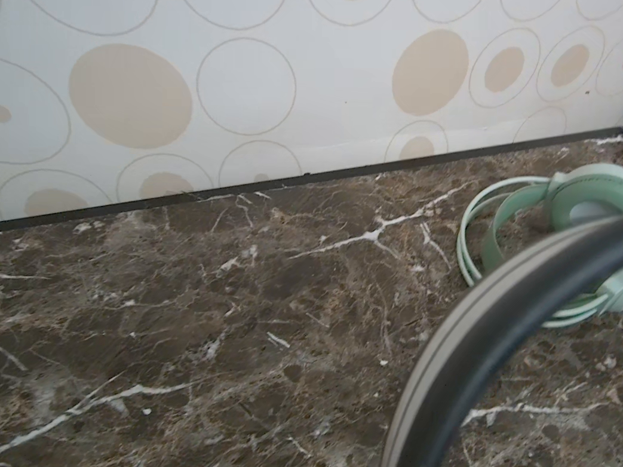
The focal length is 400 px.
Give the depth of the spot at pixel 474,325 relative to the camera. -> ~62 mm.
Which is the more distant of the spot at pixel 525,298 and the spot at pixel 181,230? -> The spot at pixel 181,230.
How far away does the spot at pixel 362,110 sit from the point where this was shot? -> ~519 mm.
how far apart the spot at pixel 362,110 and the spot at pixel 398,370 -> ~307 mm.
Say how far the spot at pixel 525,298 is from the spot at pixel 181,230. -> ~451 mm.
Under 200 mm from the camera, the spot at pixel 49,133? (Y/N) -> N.
Which has the lower depth value, the spot at pixel 398,370 or the spot at pixel 580,118? -> The spot at pixel 398,370.
Estimate the true distance between the spot at pixel 580,118 and the spot at pixel 49,133. -> ~718 mm.
